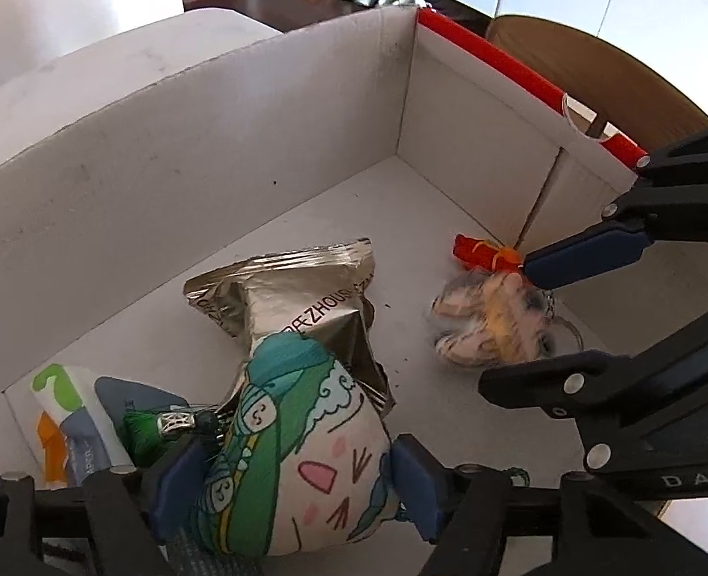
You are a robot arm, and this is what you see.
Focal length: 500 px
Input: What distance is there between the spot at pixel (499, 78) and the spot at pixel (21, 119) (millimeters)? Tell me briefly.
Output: About 360 mm.
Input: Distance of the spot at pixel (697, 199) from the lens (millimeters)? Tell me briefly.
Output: Somewhere near 131 mm.
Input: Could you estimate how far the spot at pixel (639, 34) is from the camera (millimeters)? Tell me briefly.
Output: It's about 1325 mm away.
